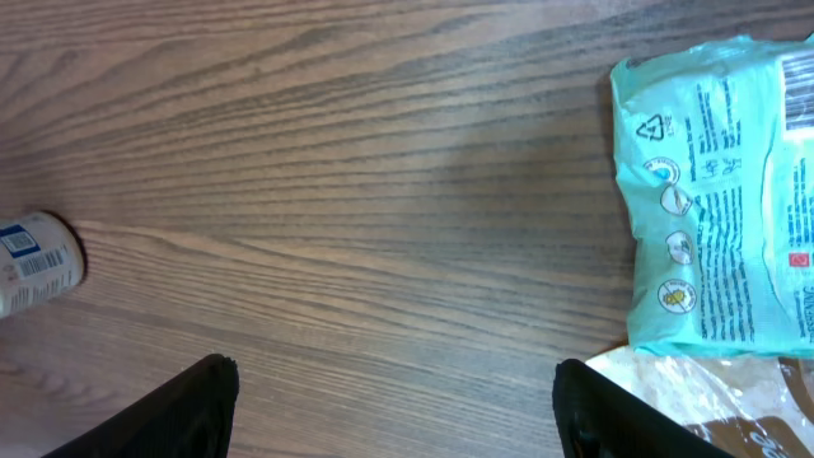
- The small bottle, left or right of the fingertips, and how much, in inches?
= left by 10.2
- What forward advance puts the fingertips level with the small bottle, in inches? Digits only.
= 7.2
